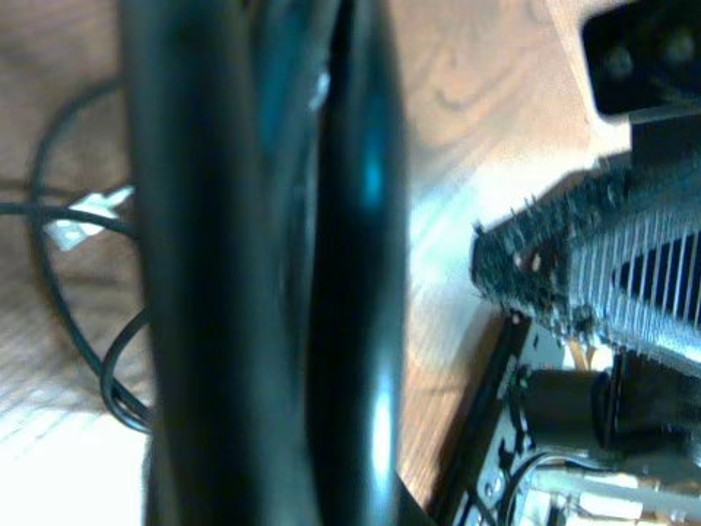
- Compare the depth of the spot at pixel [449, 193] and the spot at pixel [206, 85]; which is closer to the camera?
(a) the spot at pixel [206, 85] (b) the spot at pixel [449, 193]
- a
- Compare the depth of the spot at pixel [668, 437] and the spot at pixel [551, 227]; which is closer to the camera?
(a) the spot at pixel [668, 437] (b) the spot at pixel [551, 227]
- b
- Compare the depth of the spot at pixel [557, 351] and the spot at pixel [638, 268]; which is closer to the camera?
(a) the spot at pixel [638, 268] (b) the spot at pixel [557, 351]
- a
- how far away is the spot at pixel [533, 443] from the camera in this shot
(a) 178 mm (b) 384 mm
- b
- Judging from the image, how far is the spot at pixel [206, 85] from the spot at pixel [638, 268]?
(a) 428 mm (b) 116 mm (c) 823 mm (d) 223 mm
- b
